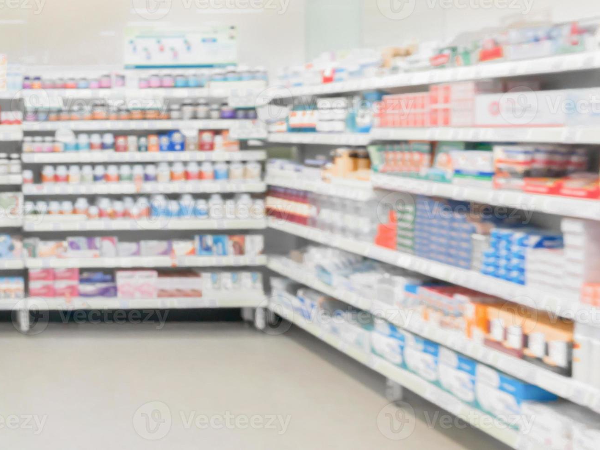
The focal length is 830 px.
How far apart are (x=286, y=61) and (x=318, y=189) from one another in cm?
200

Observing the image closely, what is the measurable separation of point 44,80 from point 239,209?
5.90 feet

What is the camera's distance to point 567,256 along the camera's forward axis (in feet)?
11.0

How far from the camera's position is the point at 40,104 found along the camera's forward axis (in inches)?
252

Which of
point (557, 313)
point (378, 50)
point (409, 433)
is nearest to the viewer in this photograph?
point (557, 313)

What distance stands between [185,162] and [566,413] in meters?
4.18

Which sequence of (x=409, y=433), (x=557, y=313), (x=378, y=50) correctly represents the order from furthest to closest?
(x=378, y=50) → (x=409, y=433) → (x=557, y=313)

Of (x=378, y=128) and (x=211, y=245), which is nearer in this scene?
(x=378, y=128)

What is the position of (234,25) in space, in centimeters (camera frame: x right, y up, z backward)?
(-51, 156, -650)

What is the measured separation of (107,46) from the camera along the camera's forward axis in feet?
23.1

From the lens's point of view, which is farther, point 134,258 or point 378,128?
point 134,258

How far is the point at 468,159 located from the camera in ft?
13.2

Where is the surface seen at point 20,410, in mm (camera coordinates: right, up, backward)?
(-1588, -1055, -4730)

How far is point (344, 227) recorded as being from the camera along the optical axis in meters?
5.37

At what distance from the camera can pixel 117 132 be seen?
717 cm

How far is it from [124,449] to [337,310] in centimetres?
197

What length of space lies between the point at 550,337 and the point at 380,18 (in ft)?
12.4

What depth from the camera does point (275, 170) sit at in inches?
254

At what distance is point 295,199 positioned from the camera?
615 cm

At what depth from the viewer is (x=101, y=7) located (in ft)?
23.0

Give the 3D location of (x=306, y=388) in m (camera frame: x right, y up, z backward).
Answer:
(0.04, -1.01, -5.14)

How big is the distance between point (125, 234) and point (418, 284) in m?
3.38

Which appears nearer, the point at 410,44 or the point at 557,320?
the point at 557,320
